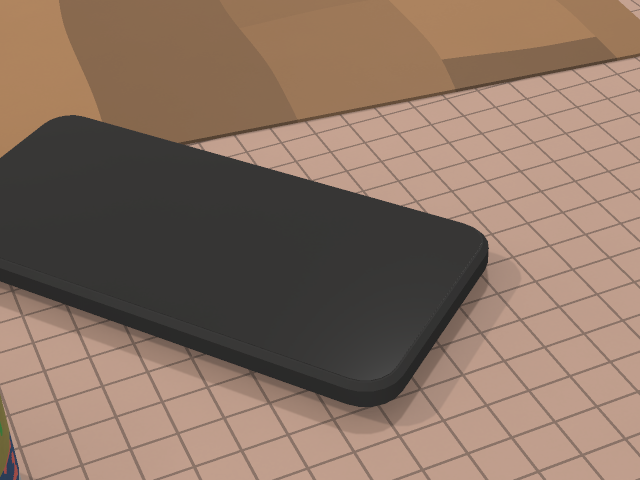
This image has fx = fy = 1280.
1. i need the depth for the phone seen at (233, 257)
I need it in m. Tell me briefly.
0.337 m.
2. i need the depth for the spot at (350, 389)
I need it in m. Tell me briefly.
0.299 m.
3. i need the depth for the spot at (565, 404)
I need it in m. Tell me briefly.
0.304 m.
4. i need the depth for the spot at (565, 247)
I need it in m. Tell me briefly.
0.352 m.
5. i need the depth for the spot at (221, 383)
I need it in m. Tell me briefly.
0.313 m.
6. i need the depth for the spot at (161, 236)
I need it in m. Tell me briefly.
0.346 m.
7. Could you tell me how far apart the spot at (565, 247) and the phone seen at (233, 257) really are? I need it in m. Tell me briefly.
approx 0.091 m
